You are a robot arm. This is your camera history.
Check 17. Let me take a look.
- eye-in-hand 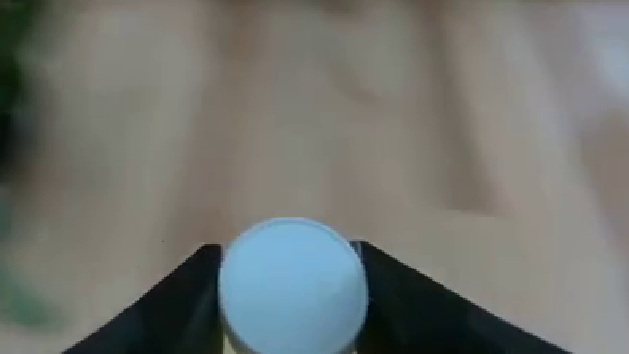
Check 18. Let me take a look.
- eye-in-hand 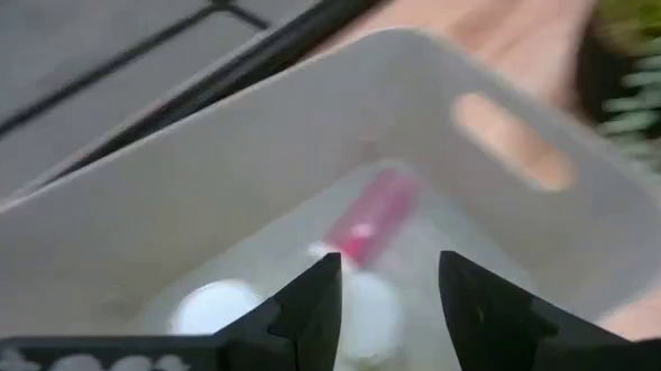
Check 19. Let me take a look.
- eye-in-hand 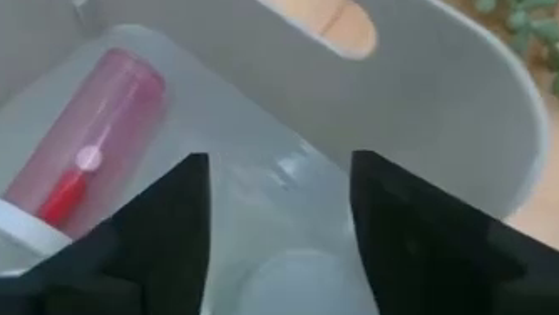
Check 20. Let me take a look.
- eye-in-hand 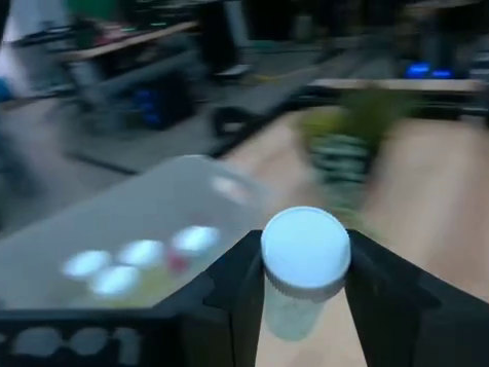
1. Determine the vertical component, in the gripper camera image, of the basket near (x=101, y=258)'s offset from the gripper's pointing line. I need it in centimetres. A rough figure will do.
Down: 9 centimetres.
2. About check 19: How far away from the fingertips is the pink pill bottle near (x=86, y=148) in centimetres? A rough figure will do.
About 9 centimetres.
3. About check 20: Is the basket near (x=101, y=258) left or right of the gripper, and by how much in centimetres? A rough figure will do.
Left: 15 centimetres.
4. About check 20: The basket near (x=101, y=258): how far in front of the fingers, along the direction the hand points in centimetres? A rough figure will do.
About 13 centimetres.
